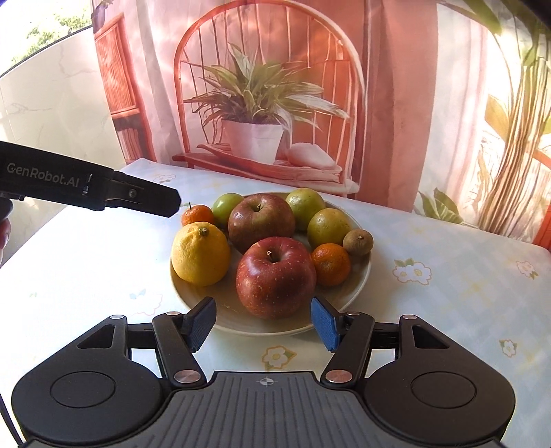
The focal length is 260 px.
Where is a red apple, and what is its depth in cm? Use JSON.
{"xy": [276, 271], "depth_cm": 17.4}
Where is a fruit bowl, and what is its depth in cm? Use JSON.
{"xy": [234, 319], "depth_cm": 20.8}
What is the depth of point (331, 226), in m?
0.236
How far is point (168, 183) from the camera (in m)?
0.435
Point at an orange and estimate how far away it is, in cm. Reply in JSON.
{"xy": [330, 257], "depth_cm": 21.3}
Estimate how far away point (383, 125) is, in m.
0.356
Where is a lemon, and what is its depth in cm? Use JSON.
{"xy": [199, 254], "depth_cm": 20.2}
